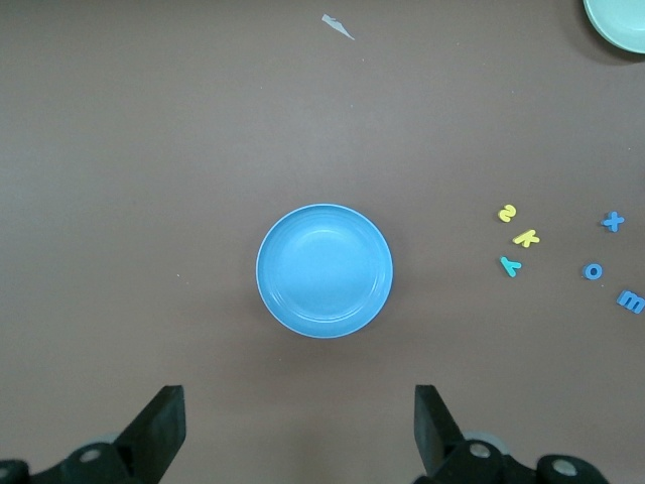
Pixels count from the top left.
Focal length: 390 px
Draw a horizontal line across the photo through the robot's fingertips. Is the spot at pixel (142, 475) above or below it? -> below
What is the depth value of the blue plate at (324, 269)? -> 58 centimetres
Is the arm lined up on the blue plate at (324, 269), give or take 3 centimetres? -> yes
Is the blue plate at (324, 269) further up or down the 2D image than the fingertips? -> up
